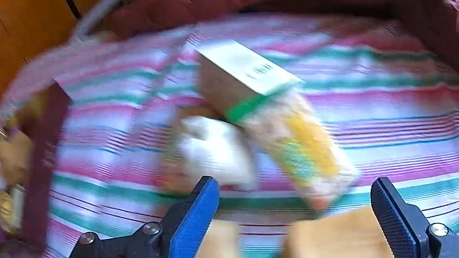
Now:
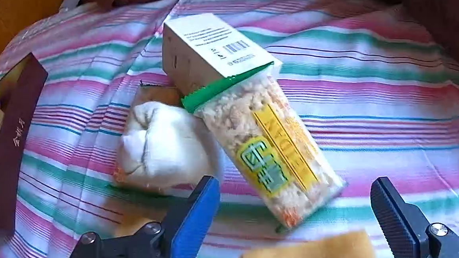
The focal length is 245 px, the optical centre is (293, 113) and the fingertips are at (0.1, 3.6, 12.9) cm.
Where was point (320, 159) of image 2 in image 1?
[339, 155]
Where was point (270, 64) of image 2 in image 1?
[292, 81]
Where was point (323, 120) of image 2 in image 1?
[338, 125]
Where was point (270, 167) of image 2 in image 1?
[302, 162]
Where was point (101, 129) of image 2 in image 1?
[141, 146]
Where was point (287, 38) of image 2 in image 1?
[299, 59]
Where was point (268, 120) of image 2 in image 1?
[296, 126]
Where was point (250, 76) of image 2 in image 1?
[278, 91]
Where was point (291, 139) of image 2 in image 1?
[316, 139]
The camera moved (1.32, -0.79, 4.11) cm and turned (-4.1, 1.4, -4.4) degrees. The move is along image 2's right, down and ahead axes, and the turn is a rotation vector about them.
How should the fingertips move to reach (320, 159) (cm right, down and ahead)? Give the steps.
Same point in image 1: (339, 155)
Lens distortion: small
With the camera's turn undone = (339, 155) rotated by (4.1, -1.4, 4.4) degrees = (330, 140)
Parallax in y = 140 − 159 = -19 px
Pixels from centre = 140 − 113 = 27 px
Depth = (focal length × move down − pixels from centre × move ahead) / parallax = (245 × (-0.79) − 27 × 4.11) / (-19) = (-193.55 − 110.97) / (-19) = -304.52 / (-19) = 16.0 cm
Right of the camera = (x − centre x) × depth / focal length = (320 − 293) × 16.0 / 245 = 1.8 cm
Down from the camera = (y − centre y) × depth / focal length = (159 − 113) × 16.0 / 245 = 3.0 cm
Offset = (right, down, depth) − fingertips = (1.8, 3.0, 16.0) − (0.1, 3.6, 12.9) = (1.7, -0.6, 3.1) cm
Would closing now pinch that exact spot? no
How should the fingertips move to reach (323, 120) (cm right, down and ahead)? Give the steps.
Same point in image 1: (338, 125)
Lens distortion: small
With the camera's turn undone = (338, 125) rotated by (4.1, -1.4, 4.4) degrees = (331, 111)
Parallax in y = 111 − 120 = -9 px, too small to triangulate
Depth ≈ 20.5 cm
Right of the camera = (x − centre x) × depth / focal length = (323 − 293) × 20.5 / 245 = 2.5 cm
Down from the camera = (y − centre y) × depth / focal length = (120 − 113) × 20.5 / 245 = 0.6 cm
Offset = (right, down, depth) − fingertips = (2.5, 0.6, 20.5) − (0.1, 3.6, 12.9) = (2.4, -3.0, 7.6) cm
Would closing now pinch that exact spot? no
